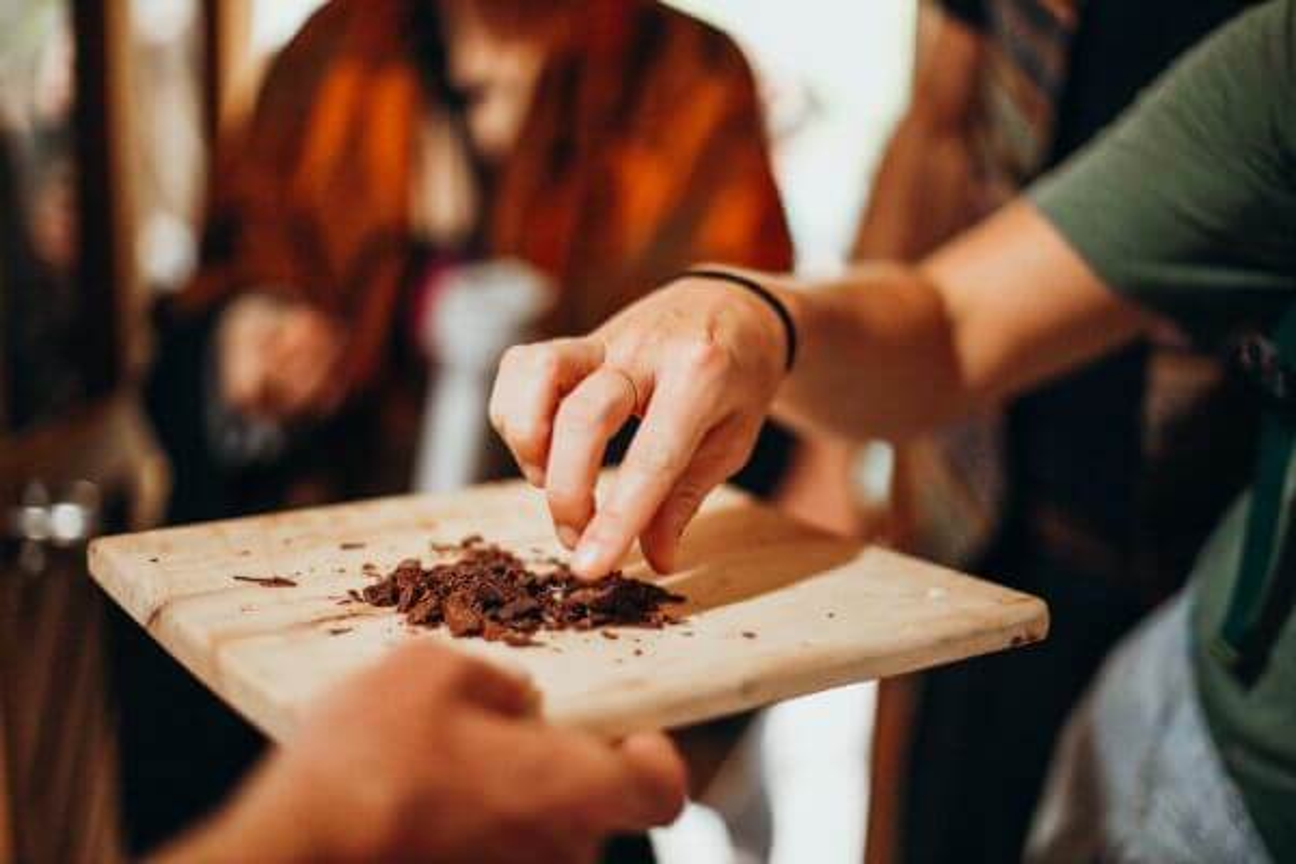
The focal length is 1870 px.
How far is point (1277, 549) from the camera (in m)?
0.717
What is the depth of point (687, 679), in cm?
59.2
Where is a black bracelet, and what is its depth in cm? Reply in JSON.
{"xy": [761, 294], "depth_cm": 72.7}
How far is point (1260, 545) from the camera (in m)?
0.724
